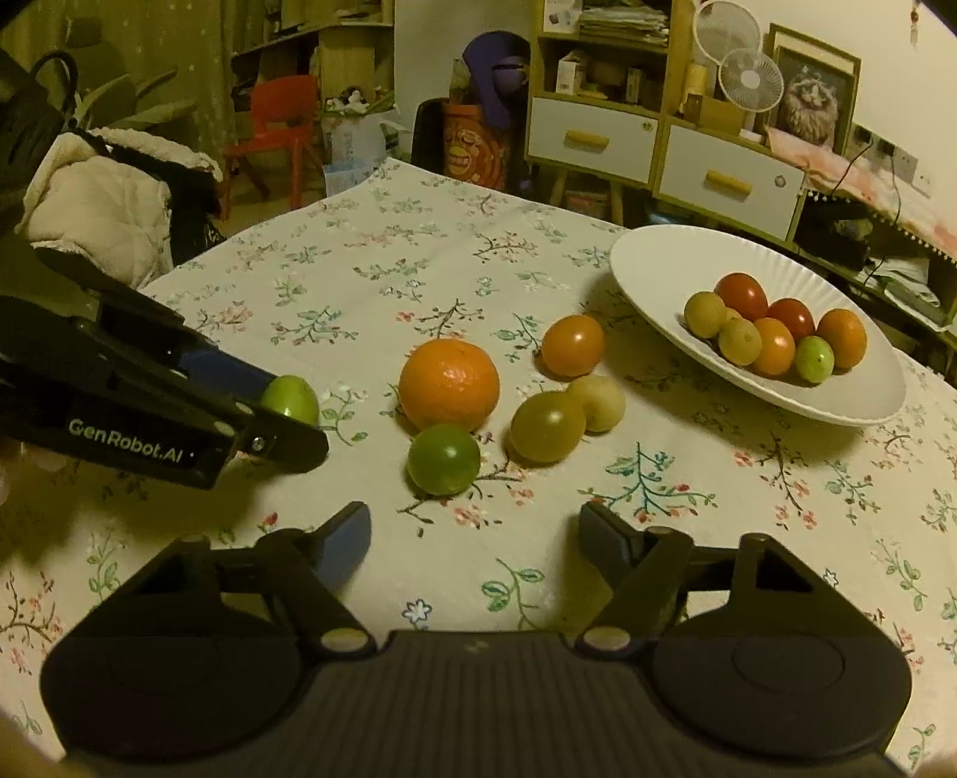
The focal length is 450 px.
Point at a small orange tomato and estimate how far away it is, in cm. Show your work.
Position in the image: (573, 346)
Endpoints: (551, 326), (594, 367)
Size in the image = √((594 − 551)² + (367 − 326)²) = 59 px
Physical size ≈ 2.9 cm
Distance = focal length × physical size ÷ size in the image = 450 × 2.9 ÷ 59 = 22.1 cm
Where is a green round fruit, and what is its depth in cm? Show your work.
Position in the image: (443, 458)
Endpoints: (434, 497), (453, 425)
Size in the image = √((453 − 434)² + (497 − 425)²) = 74 px
Physical size ≈ 2.8 cm
Distance = focal length × physical size ÷ size in the image = 450 × 2.8 ÷ 74 = 17.0 cm
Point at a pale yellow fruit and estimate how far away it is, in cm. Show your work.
Position in the image: (599, 403)
Endpoints: (587, 376), (613, 428)
Size in the image = √((613 − 587)² + (428 − 376)²) = 58 px
Physical size ≈ 2.5 cm
Distance = focal length × physical size ÷ size in the image = 450 × 2.5 ÷ 58 = 19.4 cm
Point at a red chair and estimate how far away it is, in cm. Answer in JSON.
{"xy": [282, 129], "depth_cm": 129.4}
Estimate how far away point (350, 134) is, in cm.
133.2
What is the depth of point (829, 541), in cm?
14.3
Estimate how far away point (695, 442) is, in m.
0.19
